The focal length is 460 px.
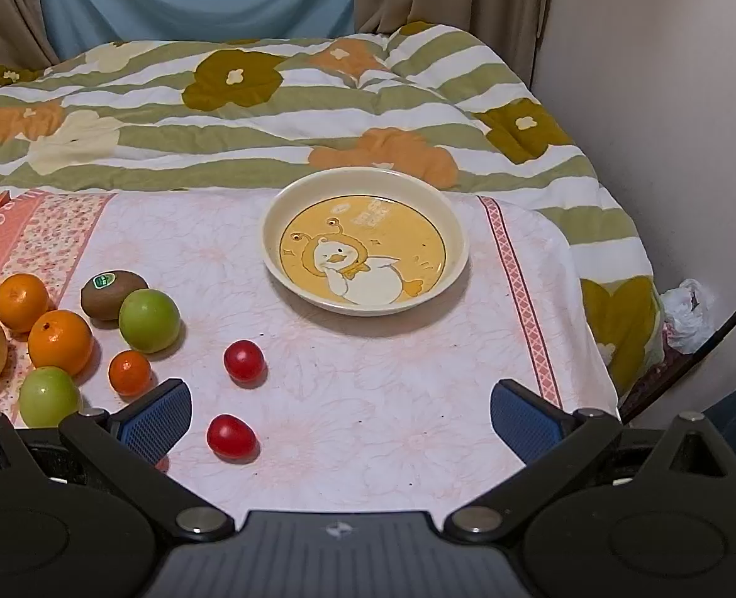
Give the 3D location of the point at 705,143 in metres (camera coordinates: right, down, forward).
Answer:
(0.706, -0.304, 0.747)

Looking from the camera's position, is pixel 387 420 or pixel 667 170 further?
pixel 667 170

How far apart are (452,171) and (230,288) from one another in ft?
1.847

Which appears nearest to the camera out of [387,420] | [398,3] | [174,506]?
[174,506]

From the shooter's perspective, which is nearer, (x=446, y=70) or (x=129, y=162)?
(x=129, y=162)

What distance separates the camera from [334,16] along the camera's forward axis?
143.1 cm

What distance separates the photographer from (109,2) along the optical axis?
122.6 cm

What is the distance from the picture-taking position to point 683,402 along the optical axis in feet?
2.745

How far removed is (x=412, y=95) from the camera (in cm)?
97.1

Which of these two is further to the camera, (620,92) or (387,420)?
(620,92)

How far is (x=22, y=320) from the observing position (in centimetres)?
35.2

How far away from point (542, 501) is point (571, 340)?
1.191ft

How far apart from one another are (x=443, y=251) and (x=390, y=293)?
7.7 cm

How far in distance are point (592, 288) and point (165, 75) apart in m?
1.111

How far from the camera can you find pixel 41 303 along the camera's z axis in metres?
0.366

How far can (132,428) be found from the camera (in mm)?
96

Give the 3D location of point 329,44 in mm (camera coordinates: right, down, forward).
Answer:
(-104, -753, 1248)

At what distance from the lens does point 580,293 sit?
394mm

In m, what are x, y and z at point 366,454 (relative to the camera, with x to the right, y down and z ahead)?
(0.000, 0.115, 0.334)

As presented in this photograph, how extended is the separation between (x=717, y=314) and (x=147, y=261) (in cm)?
100.0

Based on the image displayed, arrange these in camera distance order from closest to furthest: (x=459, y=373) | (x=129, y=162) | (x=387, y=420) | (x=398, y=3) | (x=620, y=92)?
(x=387, y=420)
(x=459, y=373)
(x=129, y=162)
(x=620, y=92)
(x=398, y=3)

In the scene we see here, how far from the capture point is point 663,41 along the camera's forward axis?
2.593 feet

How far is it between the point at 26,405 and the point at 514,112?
1.074m
